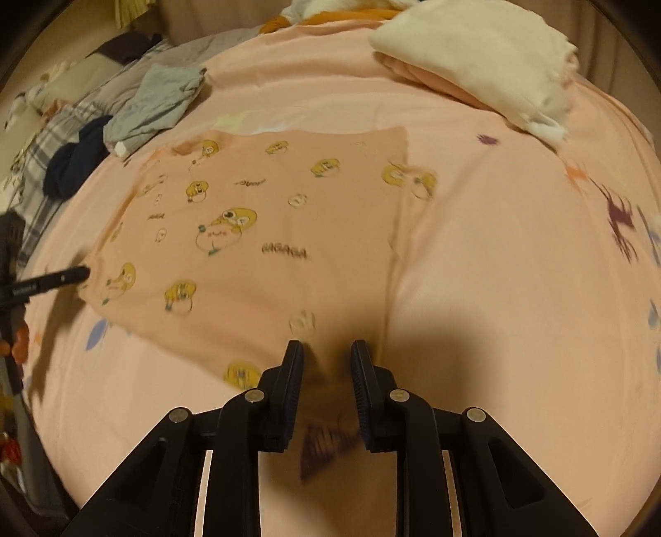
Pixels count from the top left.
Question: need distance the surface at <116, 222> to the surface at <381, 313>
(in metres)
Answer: about 0.315 m

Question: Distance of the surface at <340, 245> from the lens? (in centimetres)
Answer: about 15.2 cm

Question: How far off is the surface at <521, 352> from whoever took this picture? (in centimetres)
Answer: about 10.7 cm

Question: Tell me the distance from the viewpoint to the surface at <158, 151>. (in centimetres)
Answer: about 31.1 cm

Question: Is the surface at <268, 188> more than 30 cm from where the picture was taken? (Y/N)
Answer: N

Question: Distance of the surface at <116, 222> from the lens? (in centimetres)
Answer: about 22.2 cm

